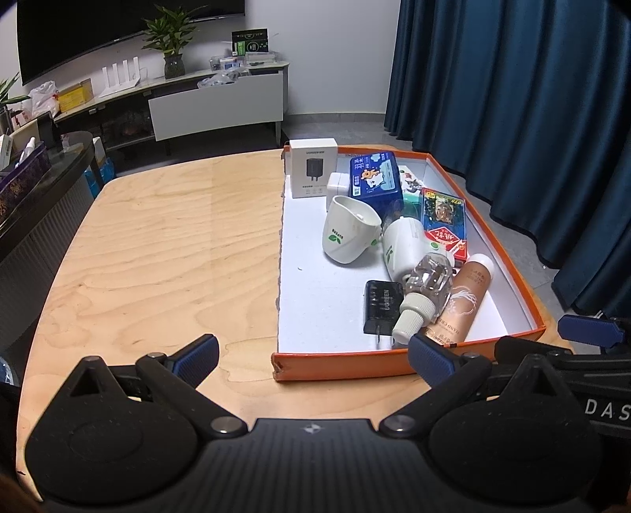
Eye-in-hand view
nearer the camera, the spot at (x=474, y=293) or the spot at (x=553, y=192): the spot at (x=474, y=293)
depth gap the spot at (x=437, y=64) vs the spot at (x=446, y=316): 895 mm
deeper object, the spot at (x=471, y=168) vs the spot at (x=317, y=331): the spot at (x=471, y=168)
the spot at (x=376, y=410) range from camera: 203 mm
